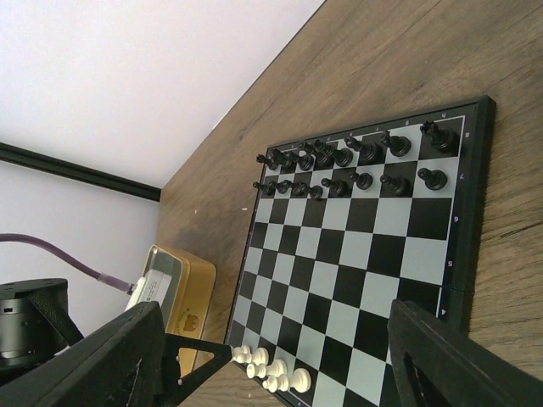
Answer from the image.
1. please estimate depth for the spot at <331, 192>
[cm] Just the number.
33.5
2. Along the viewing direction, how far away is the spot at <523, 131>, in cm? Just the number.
22.7
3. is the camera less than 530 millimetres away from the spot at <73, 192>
no
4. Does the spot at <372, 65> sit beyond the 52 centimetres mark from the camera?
no
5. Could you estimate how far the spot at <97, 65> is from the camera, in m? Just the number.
0.577
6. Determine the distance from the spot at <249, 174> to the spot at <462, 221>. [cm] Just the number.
34.2
